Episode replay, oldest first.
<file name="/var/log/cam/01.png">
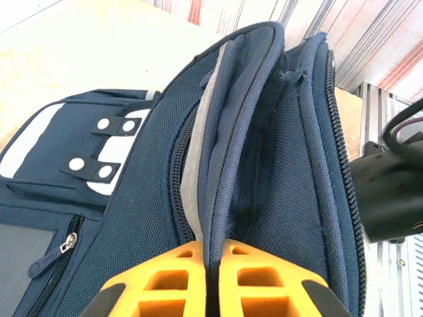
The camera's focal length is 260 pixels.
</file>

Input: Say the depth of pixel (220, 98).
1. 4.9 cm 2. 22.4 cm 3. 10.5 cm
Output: 3
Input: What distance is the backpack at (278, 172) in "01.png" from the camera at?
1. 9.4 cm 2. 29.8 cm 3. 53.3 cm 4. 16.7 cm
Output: 1
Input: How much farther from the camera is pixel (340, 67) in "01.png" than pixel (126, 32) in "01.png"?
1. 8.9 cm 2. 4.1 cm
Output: 1
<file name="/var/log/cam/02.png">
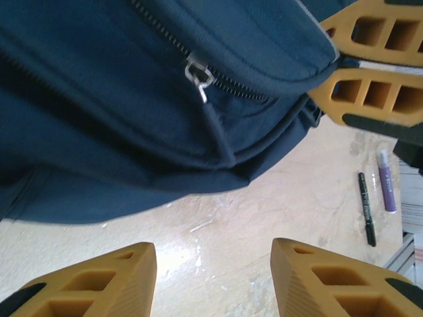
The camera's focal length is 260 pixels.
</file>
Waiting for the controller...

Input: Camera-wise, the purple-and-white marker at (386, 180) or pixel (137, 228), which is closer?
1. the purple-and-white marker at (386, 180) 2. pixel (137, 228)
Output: 2
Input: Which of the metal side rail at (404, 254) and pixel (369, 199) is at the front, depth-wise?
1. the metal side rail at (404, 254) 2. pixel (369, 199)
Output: 2
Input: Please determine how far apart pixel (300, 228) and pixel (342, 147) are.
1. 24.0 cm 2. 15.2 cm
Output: 2
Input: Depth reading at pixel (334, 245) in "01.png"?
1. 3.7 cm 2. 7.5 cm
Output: 2
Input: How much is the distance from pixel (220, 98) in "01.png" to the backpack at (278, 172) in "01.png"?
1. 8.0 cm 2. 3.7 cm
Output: 2
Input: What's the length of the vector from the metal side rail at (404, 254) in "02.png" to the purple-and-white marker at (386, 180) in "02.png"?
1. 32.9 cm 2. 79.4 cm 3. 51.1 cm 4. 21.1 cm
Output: 4
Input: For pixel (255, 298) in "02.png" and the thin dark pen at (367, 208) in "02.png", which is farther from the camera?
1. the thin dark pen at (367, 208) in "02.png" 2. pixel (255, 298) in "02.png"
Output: 1
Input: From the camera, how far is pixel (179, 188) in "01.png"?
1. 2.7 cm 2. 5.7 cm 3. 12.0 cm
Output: 3
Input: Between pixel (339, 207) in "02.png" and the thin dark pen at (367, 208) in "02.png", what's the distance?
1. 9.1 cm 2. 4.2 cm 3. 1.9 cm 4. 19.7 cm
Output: 1
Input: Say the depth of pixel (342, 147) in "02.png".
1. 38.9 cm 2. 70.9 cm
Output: 1
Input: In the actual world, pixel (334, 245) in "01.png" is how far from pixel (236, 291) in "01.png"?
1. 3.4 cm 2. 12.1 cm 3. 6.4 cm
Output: 1
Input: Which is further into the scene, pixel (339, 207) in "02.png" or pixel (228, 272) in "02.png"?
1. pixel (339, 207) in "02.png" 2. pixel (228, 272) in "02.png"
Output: 1
